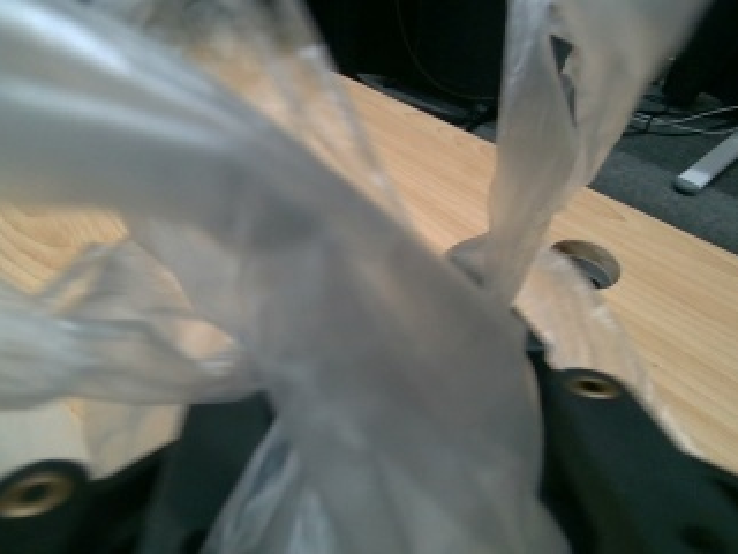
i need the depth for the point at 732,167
1.59 m

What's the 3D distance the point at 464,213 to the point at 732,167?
1.60 m

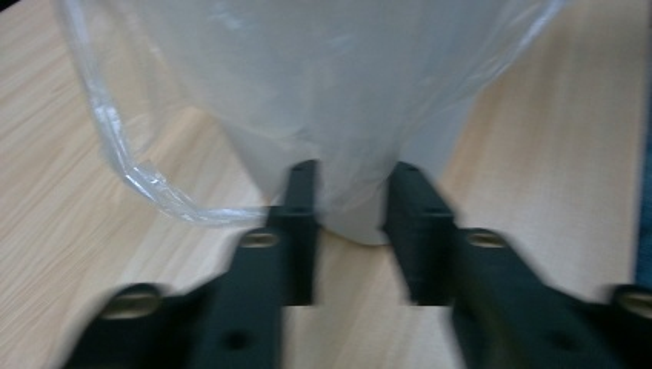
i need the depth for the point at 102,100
0.27 m

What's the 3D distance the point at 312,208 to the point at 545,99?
0.22 m

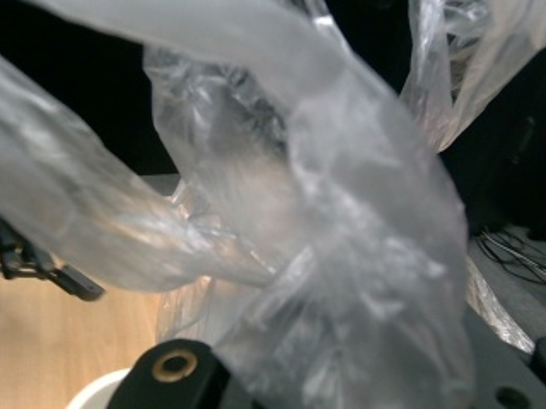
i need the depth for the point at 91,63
0.74 m

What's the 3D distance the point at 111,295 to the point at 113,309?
0.02 m

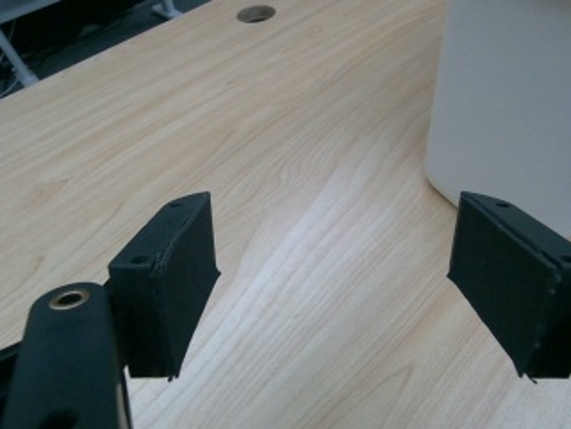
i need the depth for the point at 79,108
0.40 m

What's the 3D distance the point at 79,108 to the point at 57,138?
0.05 m

